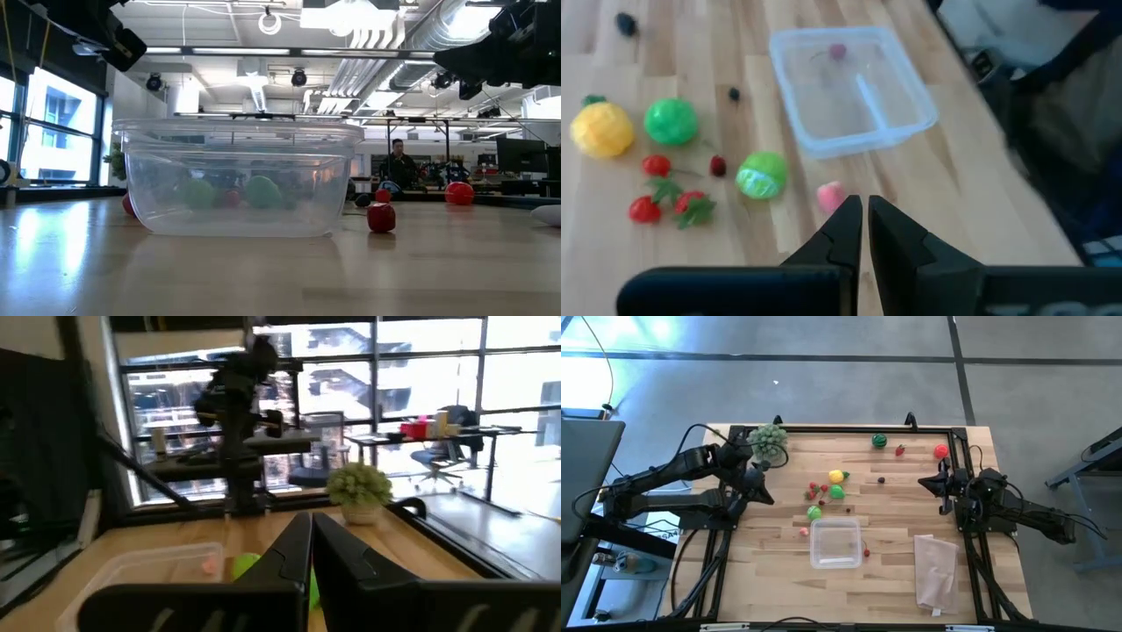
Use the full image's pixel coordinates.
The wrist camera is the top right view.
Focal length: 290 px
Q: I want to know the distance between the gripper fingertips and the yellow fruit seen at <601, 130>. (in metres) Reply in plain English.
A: Straight-line range from the fingertips to the yellow fruit seen at <601, 130>: 0.30 m.
